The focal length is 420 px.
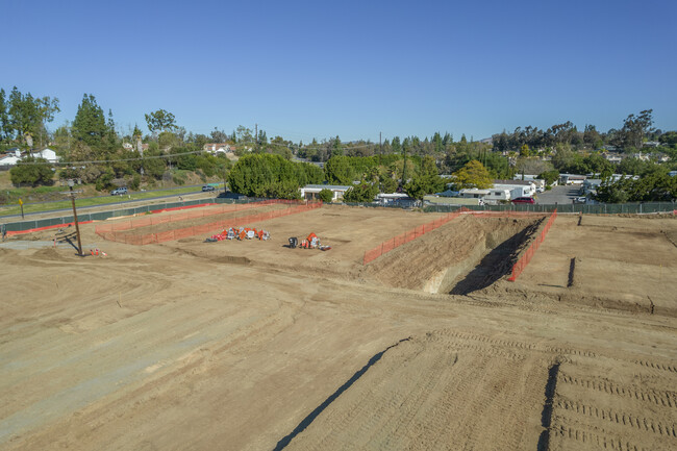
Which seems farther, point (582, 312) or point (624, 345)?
point (582, 312)

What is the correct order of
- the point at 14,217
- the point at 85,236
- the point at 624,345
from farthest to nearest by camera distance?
the point at 14,217
the point at 85,236
the point at 624,345

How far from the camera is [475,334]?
1633 centimetres

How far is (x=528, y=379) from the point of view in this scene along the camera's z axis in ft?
42.2

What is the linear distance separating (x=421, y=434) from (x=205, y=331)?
9.88 meters

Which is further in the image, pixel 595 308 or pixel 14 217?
pixel 14 217

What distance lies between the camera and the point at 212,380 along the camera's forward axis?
13266 millimetres

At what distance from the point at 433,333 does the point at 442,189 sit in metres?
51.9

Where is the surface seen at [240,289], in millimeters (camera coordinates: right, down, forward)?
(-5326, 3438, 22656)

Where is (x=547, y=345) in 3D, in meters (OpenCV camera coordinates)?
(7.59, 4.35, 15.22)

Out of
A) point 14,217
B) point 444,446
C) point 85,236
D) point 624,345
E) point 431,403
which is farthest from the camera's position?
point 14,217

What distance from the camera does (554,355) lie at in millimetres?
14367

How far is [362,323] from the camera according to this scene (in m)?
18.1

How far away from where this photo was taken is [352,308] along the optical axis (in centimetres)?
1991

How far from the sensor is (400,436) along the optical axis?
10078 millimetres

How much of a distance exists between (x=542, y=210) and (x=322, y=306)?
4366 cm

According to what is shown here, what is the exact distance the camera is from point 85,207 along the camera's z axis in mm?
62312

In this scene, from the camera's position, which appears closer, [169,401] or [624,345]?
[169,401]

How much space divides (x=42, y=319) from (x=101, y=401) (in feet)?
29.4

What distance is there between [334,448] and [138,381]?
6.92 metres

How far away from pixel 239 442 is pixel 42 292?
18002 millimetres

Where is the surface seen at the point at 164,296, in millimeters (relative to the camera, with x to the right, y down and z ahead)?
(-8835, 3587, 21203)

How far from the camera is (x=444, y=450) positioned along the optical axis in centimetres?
961
